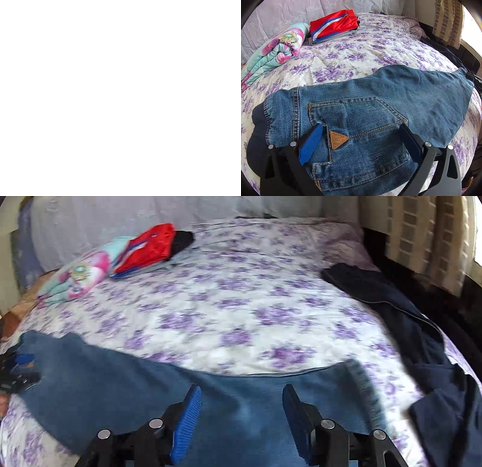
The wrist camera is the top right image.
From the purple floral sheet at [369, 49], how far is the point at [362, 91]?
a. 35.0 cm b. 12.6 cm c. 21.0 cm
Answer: c
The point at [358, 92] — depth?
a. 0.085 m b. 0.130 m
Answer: b
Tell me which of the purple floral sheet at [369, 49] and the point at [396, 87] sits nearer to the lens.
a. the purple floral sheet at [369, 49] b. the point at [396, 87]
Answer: b
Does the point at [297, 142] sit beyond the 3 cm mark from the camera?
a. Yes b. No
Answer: a
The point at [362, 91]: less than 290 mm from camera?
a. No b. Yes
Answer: b
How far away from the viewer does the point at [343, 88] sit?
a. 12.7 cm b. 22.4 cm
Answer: a
